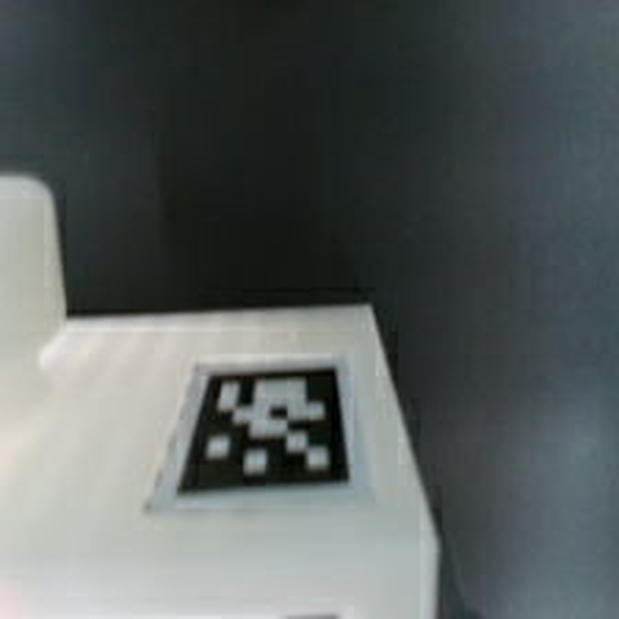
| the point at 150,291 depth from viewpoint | 85 mm |
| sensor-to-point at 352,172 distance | 81 mm |
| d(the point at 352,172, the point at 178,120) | 32 mm |
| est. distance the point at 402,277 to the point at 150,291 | 49 mm |
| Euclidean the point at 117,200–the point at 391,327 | 54 mm |
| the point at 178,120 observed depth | 80 mm |
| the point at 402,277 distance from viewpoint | 84 mm |
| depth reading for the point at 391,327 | 86 mm |
